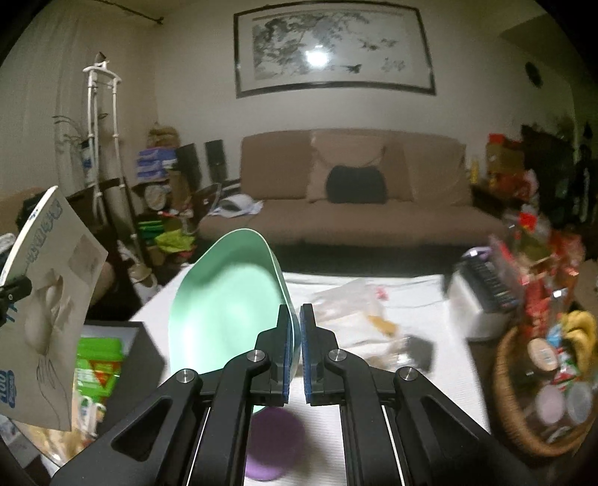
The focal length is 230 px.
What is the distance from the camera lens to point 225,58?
1.484 metres

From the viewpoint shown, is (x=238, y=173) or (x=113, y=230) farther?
(x=238, y=173)

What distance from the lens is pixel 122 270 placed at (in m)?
0.920

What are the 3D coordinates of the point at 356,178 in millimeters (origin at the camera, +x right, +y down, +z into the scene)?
(405, -446, 1393)

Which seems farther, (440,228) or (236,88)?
(236,88)

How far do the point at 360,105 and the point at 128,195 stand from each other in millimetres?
1822

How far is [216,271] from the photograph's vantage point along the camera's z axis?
0.190 m

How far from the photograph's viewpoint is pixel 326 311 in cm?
45.9

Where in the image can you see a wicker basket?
(505, 389)

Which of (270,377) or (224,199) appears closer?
(270,377)

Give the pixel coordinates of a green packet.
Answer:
(99, 361)

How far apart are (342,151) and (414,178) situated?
0.536 metres

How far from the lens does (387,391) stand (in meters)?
0.062

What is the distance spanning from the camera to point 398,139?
4.661 feet

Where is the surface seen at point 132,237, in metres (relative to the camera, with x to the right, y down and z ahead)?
(-1.046, -0.068, 1.231)

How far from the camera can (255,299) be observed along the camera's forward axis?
16.5 centimetres

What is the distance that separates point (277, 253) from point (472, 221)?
115.1 centimetres

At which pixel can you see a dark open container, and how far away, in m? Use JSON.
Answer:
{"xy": [123, 359], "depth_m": 0.258}

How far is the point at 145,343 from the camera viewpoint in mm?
335

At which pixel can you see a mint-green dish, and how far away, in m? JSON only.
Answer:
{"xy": [228, 295], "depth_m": 0.181}

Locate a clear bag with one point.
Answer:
(351, 310)

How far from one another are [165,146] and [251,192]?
3.128 ft
